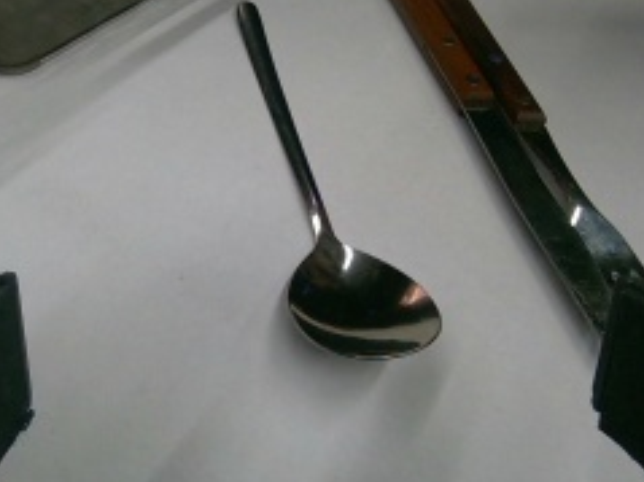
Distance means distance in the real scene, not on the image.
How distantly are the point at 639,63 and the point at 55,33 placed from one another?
0.25m

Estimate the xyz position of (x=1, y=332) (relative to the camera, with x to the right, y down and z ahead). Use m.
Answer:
(-0.042, 0.012, 0.072)

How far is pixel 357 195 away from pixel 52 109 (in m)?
0.11

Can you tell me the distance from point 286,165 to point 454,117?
0.244 ft

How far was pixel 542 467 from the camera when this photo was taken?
146 mm

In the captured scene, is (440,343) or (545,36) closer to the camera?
(440,343)

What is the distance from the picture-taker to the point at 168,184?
0.602 feet

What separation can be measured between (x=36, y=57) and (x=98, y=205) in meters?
0.08

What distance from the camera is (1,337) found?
0.236 feet

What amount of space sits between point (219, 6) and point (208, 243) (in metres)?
0.14

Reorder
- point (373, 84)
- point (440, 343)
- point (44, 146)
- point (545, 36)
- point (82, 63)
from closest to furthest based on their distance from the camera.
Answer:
point (440, 343) → point (44, 146) → point (82, 63) → point (373, 84) → point (545, 36)

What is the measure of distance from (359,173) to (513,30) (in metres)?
0.14

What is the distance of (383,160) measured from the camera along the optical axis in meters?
0.21

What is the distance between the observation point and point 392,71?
9.73 inches

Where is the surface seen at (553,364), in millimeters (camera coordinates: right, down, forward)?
(63, 34, 166)

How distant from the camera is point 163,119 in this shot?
0.20 metres

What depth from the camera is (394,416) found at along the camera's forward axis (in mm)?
147

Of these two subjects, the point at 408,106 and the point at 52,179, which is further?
the point at 408,106

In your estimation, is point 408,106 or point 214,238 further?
point 408,106

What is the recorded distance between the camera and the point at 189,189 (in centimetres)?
18.4

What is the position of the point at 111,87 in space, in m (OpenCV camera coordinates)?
(-0.077, -0.057, 0.209)

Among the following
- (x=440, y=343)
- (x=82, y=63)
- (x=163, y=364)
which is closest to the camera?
(x=163, y=364)

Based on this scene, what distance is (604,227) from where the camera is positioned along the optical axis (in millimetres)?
197
